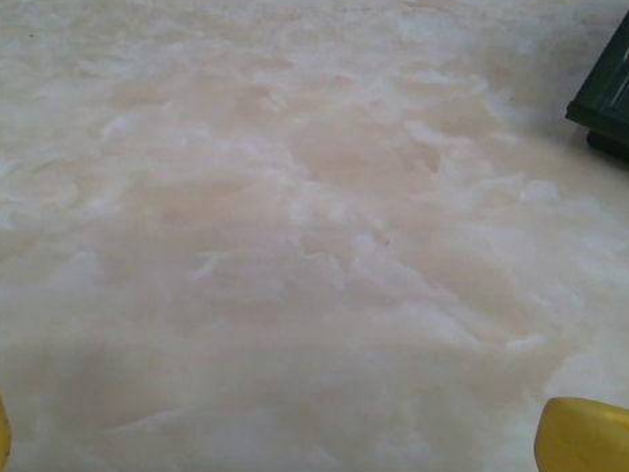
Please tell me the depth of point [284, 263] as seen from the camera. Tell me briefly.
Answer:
The camera is separated from point [284, 263] by 208 millimetres.
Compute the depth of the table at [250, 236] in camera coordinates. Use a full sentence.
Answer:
The distance from the camera to the table at [250, 236] comes out to 216 millimetres.
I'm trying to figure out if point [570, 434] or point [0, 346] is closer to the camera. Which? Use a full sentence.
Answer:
Of point [570, 434] and point [0, 346], the camera is closer to point [570, 434].
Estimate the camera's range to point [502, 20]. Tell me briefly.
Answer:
The camera depth at point [502, 20] is 369 millimetres.
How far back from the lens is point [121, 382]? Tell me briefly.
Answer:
Point [121, 382] is at a depth of 168 millimetres.
